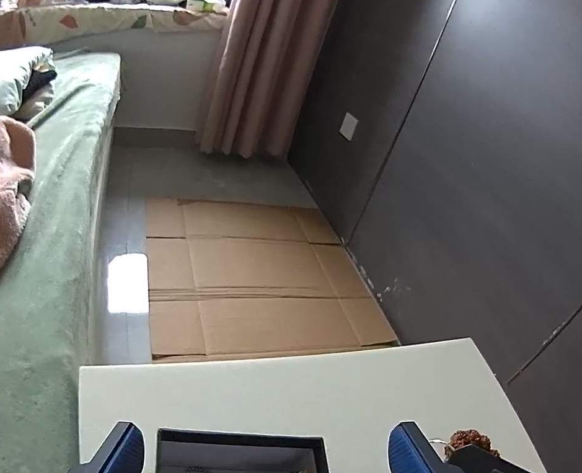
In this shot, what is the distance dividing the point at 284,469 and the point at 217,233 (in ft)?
3.432

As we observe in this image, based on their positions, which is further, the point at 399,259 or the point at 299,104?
the point at 299,104

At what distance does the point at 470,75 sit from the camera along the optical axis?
2.837ft

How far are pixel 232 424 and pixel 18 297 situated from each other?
0.772 feet

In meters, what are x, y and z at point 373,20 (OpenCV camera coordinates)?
(0.310, -0.823, 1.245)

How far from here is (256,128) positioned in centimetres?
158.5

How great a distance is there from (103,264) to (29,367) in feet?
2.612

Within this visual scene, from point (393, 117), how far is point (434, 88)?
193 millimetres

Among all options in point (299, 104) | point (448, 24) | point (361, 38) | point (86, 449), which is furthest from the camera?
point (299, 104)

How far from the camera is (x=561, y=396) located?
0.570 metres

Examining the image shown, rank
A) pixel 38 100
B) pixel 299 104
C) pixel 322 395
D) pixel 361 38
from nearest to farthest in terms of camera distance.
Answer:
1. pixel 322 395
2. pixel 38 100
3. pixel 361 38
4. pixel 299 104

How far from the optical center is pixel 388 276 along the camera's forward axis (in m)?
1.138

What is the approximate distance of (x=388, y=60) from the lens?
1173 mm

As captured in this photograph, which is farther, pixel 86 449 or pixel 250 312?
pixel 250 312

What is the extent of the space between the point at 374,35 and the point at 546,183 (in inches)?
34.03

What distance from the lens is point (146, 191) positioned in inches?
52.22

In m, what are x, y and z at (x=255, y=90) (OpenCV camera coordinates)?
(-0.135, -0.607, 1.483)

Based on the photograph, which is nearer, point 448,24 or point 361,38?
point 448,24

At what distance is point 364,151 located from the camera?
4.233ft

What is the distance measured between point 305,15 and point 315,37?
105 mm

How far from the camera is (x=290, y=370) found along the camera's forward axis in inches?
12.67

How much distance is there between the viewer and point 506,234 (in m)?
0.766

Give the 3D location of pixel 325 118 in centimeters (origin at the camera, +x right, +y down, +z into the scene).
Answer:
(14.5, -50.1, 154.6)
